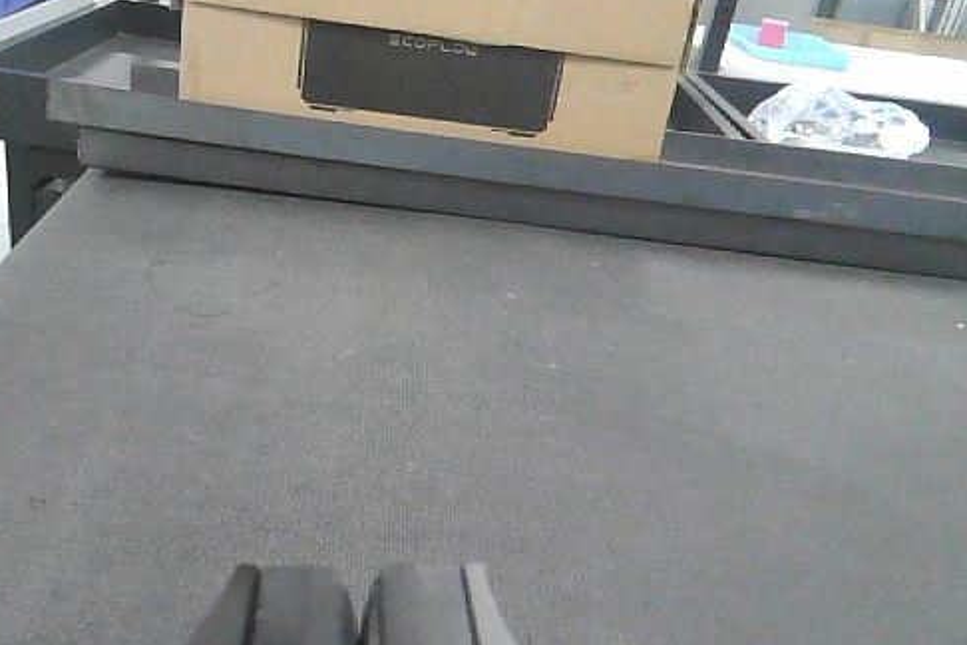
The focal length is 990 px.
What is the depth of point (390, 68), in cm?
93.2
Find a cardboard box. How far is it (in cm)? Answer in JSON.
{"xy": [520, 30], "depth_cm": 90.8}
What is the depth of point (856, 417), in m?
0.701
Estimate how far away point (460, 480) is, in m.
0.581
